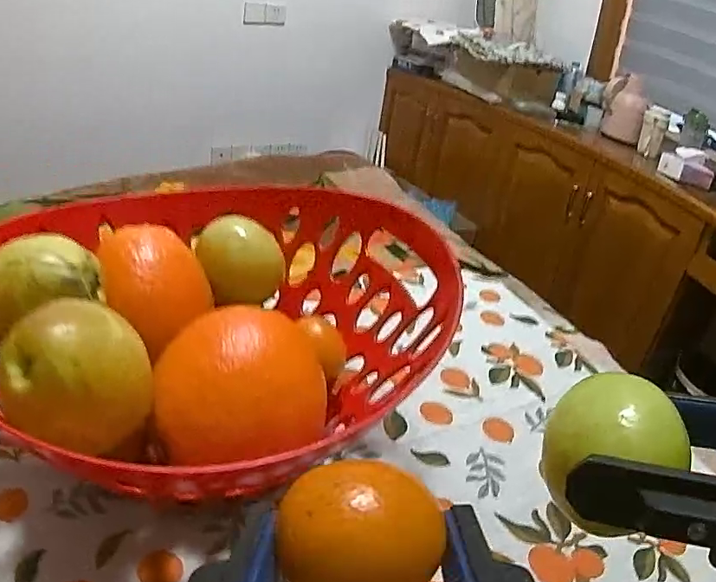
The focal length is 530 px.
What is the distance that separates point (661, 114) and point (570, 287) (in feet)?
2.201

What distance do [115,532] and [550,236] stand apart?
1.618 m

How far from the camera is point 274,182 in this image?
1.373m

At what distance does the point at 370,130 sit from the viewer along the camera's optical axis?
243.3 cm

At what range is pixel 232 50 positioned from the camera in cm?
193.9

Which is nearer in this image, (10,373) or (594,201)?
(10,373)

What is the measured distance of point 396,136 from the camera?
231.3cm

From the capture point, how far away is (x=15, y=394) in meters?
0.147

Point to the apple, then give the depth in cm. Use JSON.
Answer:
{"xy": [616, 443], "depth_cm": 13.6}

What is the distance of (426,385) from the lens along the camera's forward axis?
1.102 feet

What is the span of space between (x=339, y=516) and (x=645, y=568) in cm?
23.0

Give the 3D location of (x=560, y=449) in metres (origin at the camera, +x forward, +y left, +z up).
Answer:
(0.147, -0.062, -0.046)

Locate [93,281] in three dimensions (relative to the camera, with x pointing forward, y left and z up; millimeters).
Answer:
(210, 114, 8)

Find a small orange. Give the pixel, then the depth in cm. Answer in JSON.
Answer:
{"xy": [360, 533], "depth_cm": 9.5}

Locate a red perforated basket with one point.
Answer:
(404, 361)

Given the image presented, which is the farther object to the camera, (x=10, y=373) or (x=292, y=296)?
(x=292, y=296)

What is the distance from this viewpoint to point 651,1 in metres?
1.559

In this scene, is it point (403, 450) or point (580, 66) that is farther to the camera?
point (580, 66)

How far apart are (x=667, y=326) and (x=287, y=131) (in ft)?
5.528

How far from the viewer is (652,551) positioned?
23.7cm
